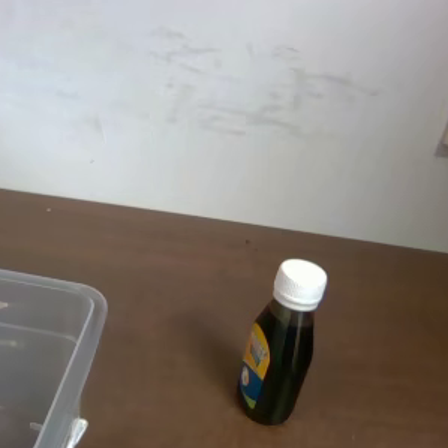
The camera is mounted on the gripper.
> Which object is smaller, the white cap at (303,277) or the dark bottle, in terms of real physical size?
The white cap.
> Tell me whether the dark bottle needs to go down or up in the image to reach the white cap at (303,277).
Up.
> Picture the camera frozen in place: which way must the white cap at (303,277) move to reach the horizontal centre of the image?
Left.
